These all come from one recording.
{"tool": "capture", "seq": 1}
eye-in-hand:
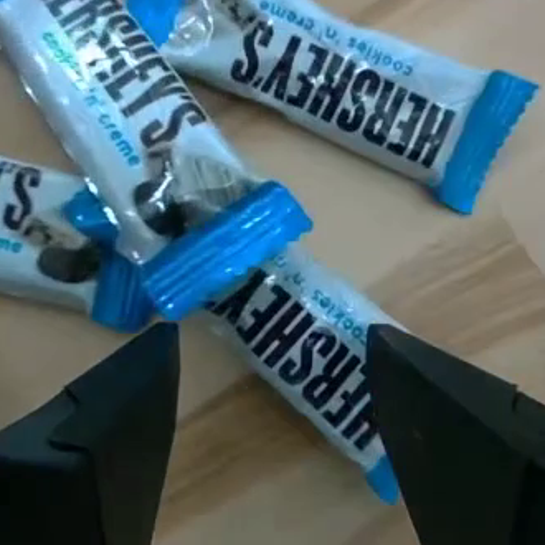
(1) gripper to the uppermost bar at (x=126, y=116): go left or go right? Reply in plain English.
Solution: Left!
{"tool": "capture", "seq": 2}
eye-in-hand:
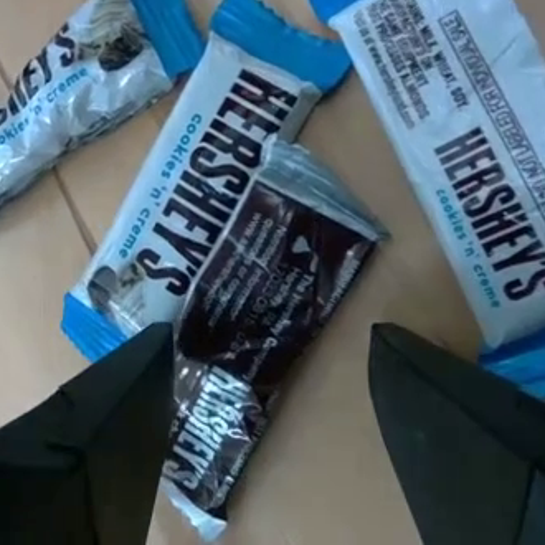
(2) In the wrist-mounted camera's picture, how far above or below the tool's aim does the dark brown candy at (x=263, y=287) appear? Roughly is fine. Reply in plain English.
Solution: Should be 11 mm up.
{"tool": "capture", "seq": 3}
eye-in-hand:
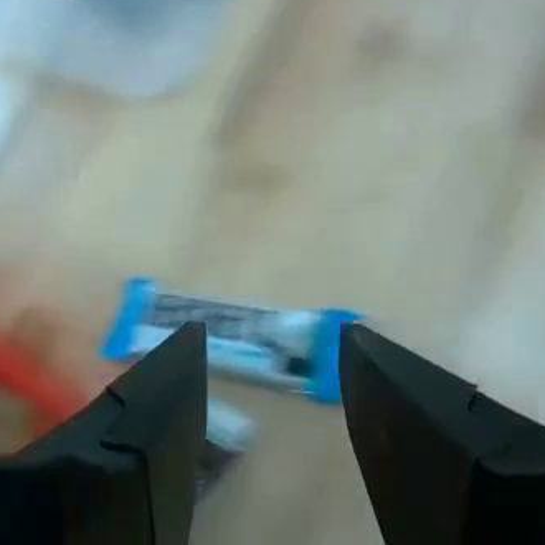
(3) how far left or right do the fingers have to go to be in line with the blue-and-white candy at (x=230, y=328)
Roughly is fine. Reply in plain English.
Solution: For the blue-and-white candy at (x=230, y=328): 9 mm to the left.
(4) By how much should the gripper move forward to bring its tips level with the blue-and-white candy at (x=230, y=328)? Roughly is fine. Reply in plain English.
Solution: Something like 83 mm.
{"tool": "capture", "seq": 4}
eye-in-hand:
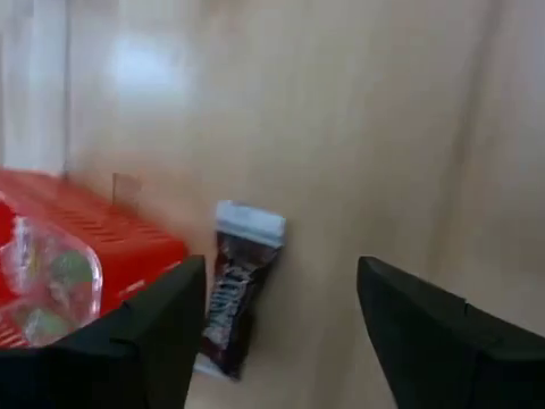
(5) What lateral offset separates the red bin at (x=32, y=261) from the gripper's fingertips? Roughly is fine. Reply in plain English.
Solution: Probably 134 mm to the left.
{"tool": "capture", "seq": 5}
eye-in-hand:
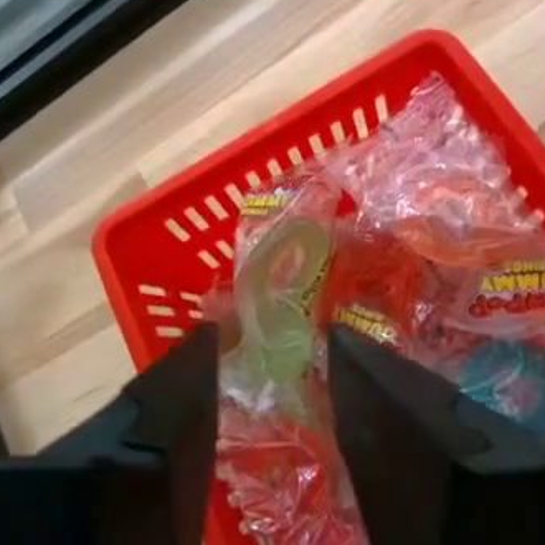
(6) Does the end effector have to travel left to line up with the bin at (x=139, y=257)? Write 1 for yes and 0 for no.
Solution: 1
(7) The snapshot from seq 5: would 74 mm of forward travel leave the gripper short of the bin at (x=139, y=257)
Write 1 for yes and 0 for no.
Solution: 0
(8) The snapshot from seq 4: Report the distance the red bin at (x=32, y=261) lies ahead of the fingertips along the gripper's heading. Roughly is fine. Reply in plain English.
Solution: The red bin at (x=32, y=261) is 87 mm ahead.
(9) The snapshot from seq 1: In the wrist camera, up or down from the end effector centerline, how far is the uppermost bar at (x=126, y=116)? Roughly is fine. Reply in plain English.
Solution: 44 mm up in the tool frame.
